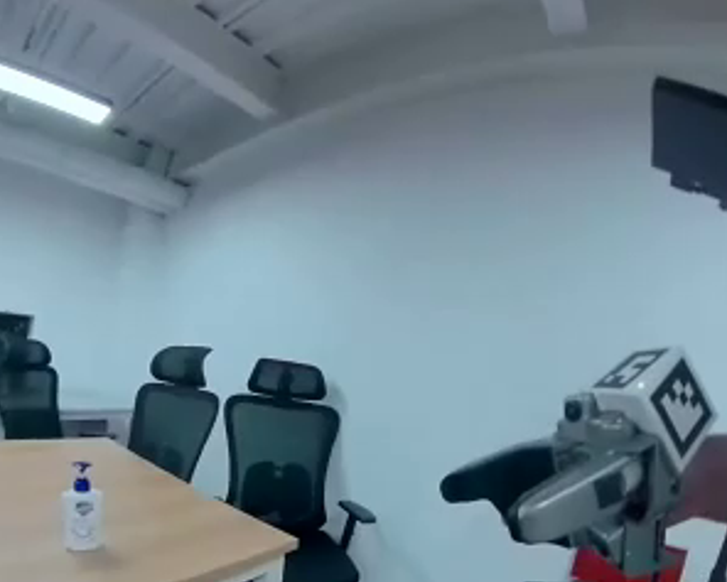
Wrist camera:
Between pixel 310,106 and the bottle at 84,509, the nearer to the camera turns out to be the bottle at 84,509.
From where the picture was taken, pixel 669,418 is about 0.5 ft away.
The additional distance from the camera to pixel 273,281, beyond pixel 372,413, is 1.8 ft.
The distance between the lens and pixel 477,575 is 3.3 ft.
